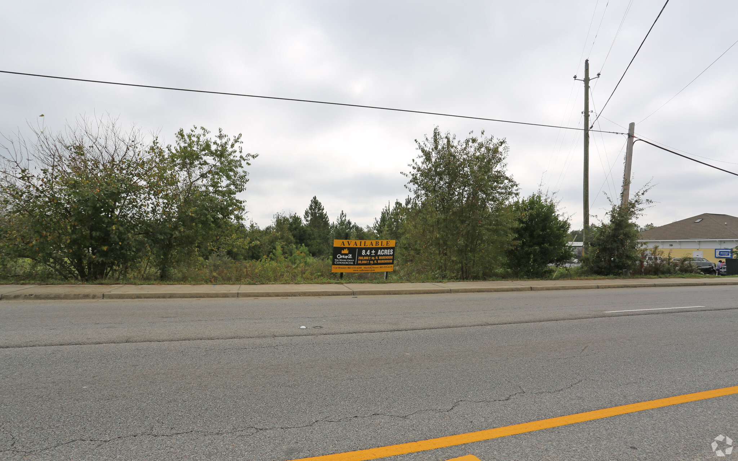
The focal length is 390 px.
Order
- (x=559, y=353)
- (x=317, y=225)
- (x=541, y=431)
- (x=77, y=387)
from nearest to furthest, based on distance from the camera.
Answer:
(x=541, y=431) < (x=77, y=387) < (x=559, y=353) < (x=317, y=225)

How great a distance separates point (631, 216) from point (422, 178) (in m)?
11.0

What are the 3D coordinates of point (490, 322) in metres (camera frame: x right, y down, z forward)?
(2.48, 1.87, 8.01)

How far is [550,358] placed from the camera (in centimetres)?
541

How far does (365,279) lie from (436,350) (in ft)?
31.6

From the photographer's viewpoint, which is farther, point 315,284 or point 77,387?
point 315,284

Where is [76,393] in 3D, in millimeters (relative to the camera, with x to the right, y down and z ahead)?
(-2934, 1638, 3926)

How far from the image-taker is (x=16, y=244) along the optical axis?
38.9ft

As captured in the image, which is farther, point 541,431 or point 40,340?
point 40,340

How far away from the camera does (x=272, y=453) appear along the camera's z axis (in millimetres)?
2895

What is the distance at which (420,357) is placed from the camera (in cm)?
538

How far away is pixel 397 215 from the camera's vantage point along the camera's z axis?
21219 mm

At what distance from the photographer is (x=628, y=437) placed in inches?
127

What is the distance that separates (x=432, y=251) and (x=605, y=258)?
949 centimetres

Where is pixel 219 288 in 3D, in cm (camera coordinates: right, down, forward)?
(-457, 177, 1201)

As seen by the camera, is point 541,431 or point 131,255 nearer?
point 541,431

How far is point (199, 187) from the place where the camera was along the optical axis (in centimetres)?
1567

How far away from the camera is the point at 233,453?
2881mm

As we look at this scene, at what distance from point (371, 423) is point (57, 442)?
8.00 ft

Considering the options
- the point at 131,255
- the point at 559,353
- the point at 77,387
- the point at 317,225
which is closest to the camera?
the point at 77,387

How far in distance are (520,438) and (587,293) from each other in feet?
40.1

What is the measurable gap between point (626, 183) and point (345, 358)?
2035cm

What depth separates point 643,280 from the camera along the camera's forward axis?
715 inches
